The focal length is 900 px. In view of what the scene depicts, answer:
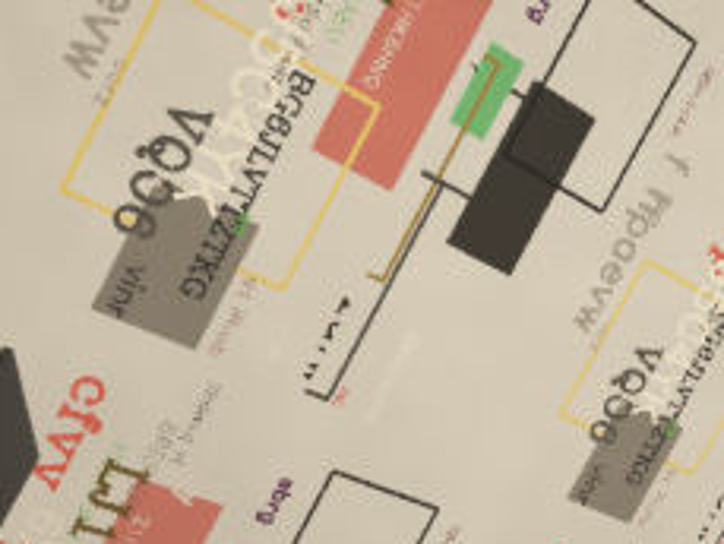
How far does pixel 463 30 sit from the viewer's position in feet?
0.528

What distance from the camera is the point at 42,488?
6.38 inches

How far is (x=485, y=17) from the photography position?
0.530 feet

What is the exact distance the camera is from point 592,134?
6.84 inches

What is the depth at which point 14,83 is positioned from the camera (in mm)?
144

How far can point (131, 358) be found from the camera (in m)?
0.160
